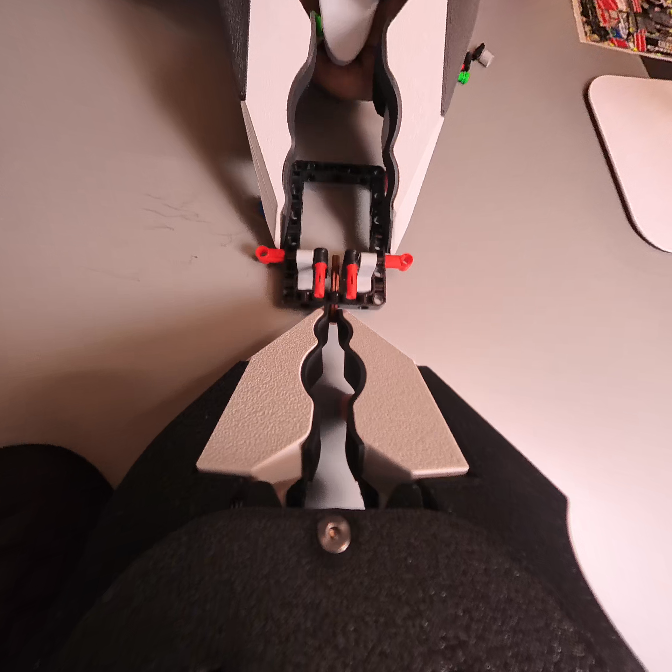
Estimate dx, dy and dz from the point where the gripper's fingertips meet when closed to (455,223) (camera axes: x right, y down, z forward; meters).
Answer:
(0.081, -0.062, 0.039)

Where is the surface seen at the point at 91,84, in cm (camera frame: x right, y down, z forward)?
(-15.4, -15.8, 17.7)

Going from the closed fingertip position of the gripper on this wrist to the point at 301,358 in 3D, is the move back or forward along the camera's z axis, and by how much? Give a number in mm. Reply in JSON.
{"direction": "back", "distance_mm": 55}

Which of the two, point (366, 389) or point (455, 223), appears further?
point (455, 223)

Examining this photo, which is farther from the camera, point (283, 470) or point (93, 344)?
point (93, 344)

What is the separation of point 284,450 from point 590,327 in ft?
0.720

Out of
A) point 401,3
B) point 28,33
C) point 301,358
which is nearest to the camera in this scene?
point 301,358

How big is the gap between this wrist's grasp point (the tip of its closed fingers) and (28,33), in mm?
265

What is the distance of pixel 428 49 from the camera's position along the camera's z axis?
118 millimetres

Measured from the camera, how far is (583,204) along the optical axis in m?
0.211

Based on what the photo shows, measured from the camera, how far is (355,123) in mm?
200

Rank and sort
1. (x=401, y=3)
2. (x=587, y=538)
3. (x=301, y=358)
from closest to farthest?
(x=301, y=358) → (x=401, y=3) → (x=587, y=538)

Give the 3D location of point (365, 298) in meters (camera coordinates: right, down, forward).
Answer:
(0.016, -0.020, 0.152)

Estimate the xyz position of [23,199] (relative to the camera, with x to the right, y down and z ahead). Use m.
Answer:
(-0.171, -0.075, 0.155)

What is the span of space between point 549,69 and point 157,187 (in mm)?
330

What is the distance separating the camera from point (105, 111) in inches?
6.86

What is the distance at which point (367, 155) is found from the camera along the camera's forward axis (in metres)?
0.194

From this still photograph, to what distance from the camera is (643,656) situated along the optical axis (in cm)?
14.4

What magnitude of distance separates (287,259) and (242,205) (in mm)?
51

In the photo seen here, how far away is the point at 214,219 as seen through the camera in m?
0.168

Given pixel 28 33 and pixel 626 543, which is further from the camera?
pixel 28 33

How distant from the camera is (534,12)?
0.257 metres

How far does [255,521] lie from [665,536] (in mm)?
243

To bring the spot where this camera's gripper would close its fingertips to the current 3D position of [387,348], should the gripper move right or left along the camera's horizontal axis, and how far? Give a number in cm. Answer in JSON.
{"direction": "right", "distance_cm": 1.9}

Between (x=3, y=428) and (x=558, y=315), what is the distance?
310 mm

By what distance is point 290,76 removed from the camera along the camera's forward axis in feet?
0.394

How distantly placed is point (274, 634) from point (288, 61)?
0.175m
